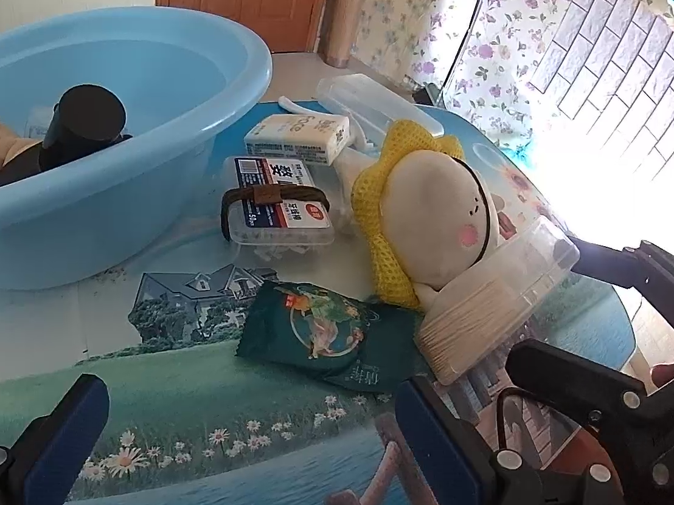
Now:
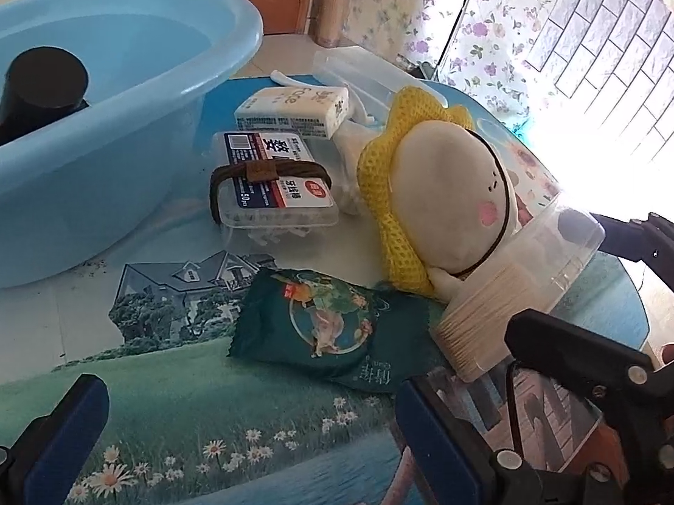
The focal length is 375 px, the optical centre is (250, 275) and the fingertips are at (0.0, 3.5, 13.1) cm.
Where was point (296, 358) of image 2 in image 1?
[295, 360]
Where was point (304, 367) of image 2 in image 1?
[301, 368]
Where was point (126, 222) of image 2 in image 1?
[145, 236]
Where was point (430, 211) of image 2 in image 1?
[416, 233]
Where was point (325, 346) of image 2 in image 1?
[320, 349]
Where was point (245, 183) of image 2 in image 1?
[252, 205]
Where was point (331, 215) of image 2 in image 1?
[328, 235]
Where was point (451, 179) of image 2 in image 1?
[435, 205]
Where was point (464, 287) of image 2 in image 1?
[443, 300]
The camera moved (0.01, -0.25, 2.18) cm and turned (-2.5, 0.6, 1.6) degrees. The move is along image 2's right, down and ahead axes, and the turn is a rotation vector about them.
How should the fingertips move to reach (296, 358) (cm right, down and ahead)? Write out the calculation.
In image 1: (295, 360)
Lens distortion: small
Corrected for the turn = (295, 360) rotated by (2.5, -0.6, -1.6) degrees = (293, 342)
Disparity in y = 342 - 358 = -16 px
Pixels from centre = 342 - 275 = 67 px
Depth = (focal length * move down - pixels from centre * move ahead) / disparity = (375 * (-0.25) - 67 * 2.18) / (-16) = (-93.75 - 146.06) / (-16) = -239.81 / (-16) = 15.0 cm
Right of the camera = (x - centre x) * depth / focal length = (296 - 250) * 15.0 / 375 = 1.8 cm
Down from the camera = (y - centre y) * depth / focal length = (358 - 275) * 15.0 / 375 = 3.3 cm
From the fingertips = (right, down, depth) - fingertips = (1.8, 3.3, 15.0) - (0.0, 3.5, 13.1) = (1.8, -0.2, 1.9) cm
Between the fingers? no
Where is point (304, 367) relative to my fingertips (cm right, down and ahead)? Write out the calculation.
In image 1: (301, 368)
Lens distortion: small
Corrected for the turn = (301, 368) rotated by (2.5, -0.6, -1.6) degrees = (299, 349)
Disparity in y = 349 - 367 = -18 px
Pixels from centre = 349 - 275 = 74 px
Depth = (focal length * move down - pixels from centre * move ahead) / disparity = (375 * (-0.25) - 74 * 2.18) / (-18) = (-93.75 - 161.32) / (-18) = -255.07 / (-18) = 14.2 cm
Right of the camera = (x - centre x) * depth / focal length = (304 - 250) * 14.2 / 375 = 2.0 cm
Down from the camera = (y - centre y) * depth / focal length = (367 - 275) * 14.2 / 375 = 3.5 cm
From the fingertips = (right, down, depth) - fingertips = (2.0, 3.5, 14.2) - (0.0, 3.5, 13.1) = (2.0, 0.0, 1.1) cm
Between the fingers? maybe
